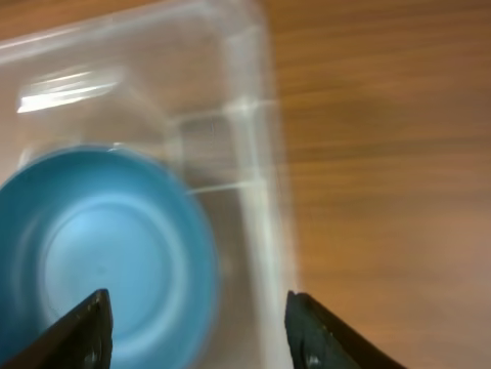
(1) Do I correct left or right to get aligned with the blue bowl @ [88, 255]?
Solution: Left, judging by the image.
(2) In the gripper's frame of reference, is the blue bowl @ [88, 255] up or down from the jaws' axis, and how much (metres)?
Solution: The gripper should go 0.121 metres down.
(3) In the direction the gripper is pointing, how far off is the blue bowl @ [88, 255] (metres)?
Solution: 0.184 metres in the pointing direction.
